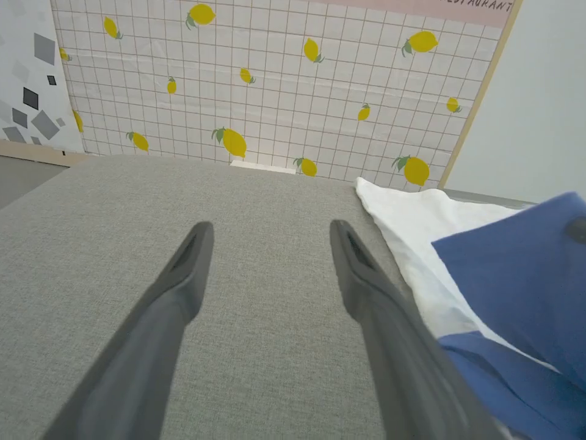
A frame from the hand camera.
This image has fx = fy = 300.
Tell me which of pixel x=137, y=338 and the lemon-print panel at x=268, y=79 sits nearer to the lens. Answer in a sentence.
In the depth comparison of pixel x=137, y=338 and the lemon-print panel at x=268, y=79, the closer one is pixel x=137, y=338.
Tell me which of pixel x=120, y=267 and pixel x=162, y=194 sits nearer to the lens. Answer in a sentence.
In the depth comparison of pixel x=120, y=267 and pixel x=162, y=194, the closer one is pixel x=120, y=267.
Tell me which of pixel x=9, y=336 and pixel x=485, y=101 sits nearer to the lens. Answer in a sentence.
In the depth comparison of pixel x=9, y=336 and pixel x=485, y=101, the closer one is pixel x=9, y=336.
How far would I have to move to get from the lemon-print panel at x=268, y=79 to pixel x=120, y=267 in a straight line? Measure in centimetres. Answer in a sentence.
Pixel x=120, y=267 lies at a distance from the lemon-print panel at x=268, y=79 of about 74.7 cm.
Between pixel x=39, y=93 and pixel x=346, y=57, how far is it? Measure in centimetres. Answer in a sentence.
The vector from pixel x=346, y=57 to pixel x=39, y=93 has a length of 101.7 cm.
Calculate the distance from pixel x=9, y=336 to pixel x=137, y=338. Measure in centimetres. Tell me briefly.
Straight-line distance, pixel x=9, y=336 to pixel x=137, y=338: 23.3 cm.
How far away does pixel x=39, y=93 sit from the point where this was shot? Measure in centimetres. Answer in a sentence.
From the look of it, pixel x=39, y=93 is 90.0 cm from the camera.
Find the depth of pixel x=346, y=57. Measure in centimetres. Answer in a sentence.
Looking through the camera, pixel x=346, y=57 is about 80.8 cm away.
